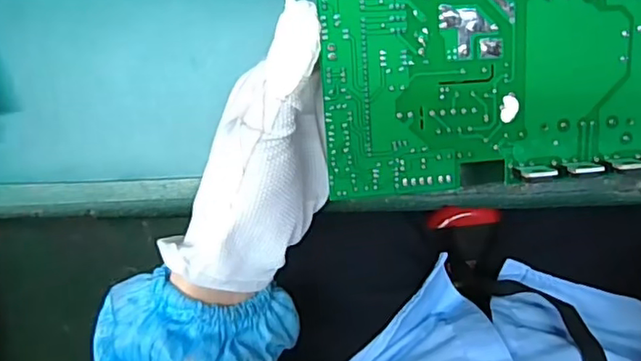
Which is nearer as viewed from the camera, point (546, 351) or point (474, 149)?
point (474, 149)

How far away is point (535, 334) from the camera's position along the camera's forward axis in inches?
16.56

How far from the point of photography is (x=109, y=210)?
1.117ft

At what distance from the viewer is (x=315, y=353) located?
0.449 metres

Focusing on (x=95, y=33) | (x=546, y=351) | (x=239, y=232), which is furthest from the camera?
(x=546, y=351)

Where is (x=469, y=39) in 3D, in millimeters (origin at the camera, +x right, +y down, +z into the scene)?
(68, -64, 249)

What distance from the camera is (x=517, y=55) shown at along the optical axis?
25.2cm

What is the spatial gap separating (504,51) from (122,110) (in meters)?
0.205

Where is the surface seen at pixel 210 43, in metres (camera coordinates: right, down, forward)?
(-0.059, -0.077, 0.329)

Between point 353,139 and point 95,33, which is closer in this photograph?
point 353,139

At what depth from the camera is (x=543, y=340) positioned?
1.356ft

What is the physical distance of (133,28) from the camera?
327 mm

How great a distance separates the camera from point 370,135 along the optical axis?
0.261m

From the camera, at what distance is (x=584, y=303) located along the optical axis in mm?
466

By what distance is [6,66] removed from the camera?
1.080ft

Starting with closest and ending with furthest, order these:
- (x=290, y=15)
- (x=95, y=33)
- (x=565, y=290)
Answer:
(x=290, y=15) → (x=95, y=33) → (x=565, y=290)

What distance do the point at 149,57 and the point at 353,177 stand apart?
14.0 centimetres

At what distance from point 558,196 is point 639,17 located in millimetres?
121

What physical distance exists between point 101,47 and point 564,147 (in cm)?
24.8

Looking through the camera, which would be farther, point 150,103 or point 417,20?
point 150,103

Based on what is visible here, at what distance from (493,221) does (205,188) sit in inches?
15.37

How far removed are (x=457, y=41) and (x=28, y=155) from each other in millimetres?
233

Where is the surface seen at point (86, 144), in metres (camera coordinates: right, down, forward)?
(-0.122, -0.020, 0.331)
